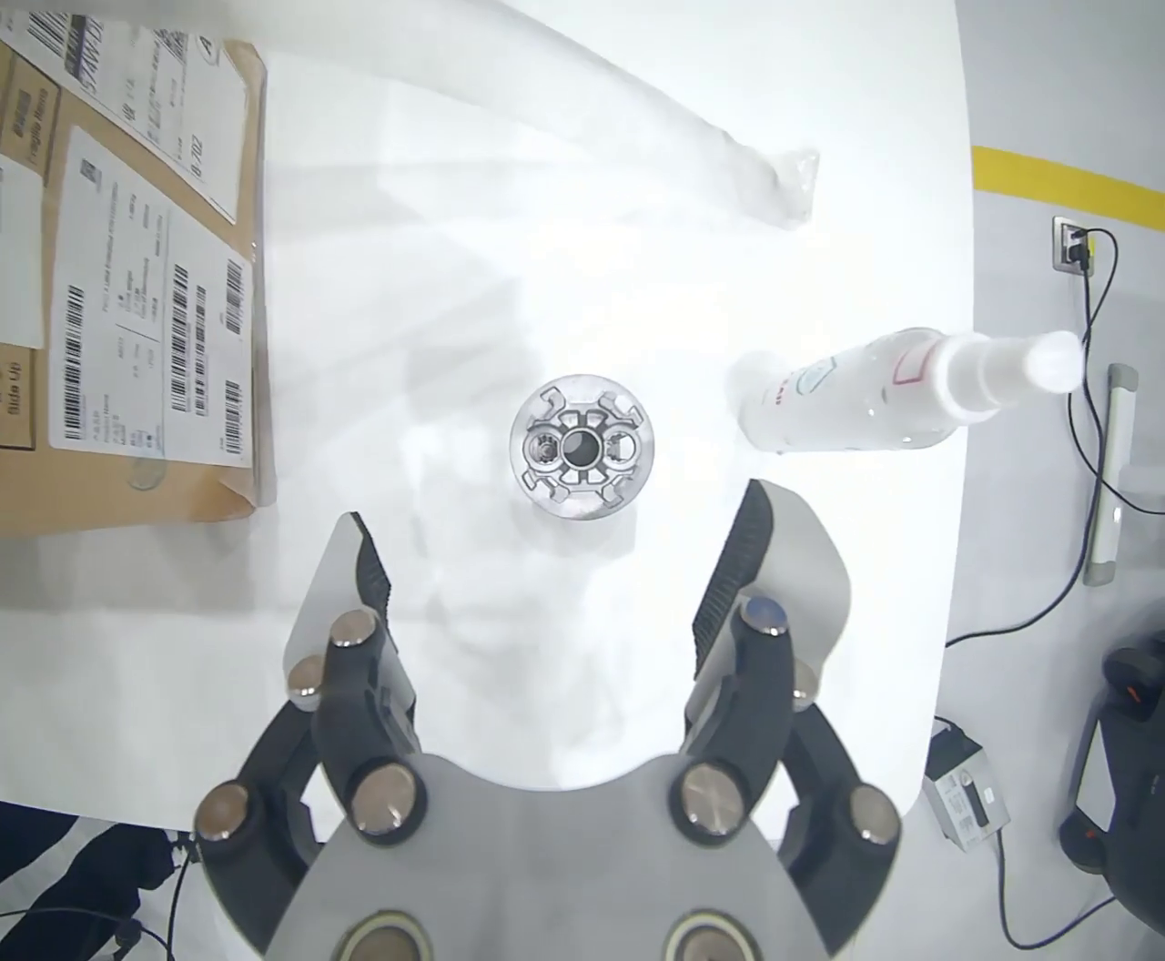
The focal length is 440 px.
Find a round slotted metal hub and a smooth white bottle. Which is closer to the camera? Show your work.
Round slotted metal hub: pixel (580, 439), depth ≈ 17.4 cm
Smooth white bottle: pixel (904, 389), depth ≈ 12.1 cm
Comparison: 12.1 < 17.4
Closer to the camera: smooth white bottle
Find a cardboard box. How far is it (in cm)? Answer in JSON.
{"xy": [151, 281], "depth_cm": 15.1}
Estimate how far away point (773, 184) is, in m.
0.21
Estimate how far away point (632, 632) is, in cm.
23.5
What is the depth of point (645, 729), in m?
0.24
